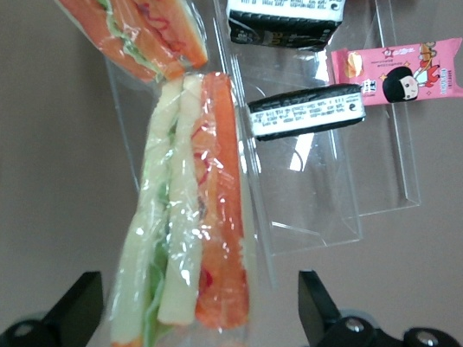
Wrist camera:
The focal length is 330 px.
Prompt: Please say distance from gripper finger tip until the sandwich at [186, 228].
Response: 33 millimeters

